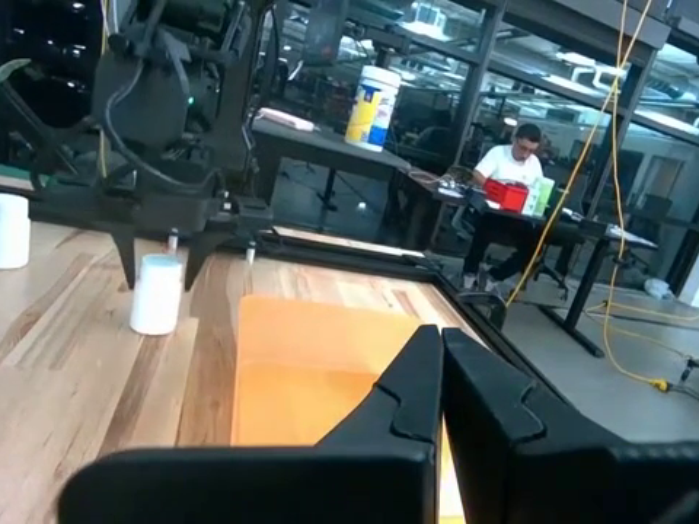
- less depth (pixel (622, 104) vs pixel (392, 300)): pixel (392, 300)
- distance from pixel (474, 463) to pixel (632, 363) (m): 3.47
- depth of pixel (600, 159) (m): 3.54
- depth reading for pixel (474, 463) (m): 0.08
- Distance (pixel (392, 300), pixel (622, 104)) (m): 3.68
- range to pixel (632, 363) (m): 2.94
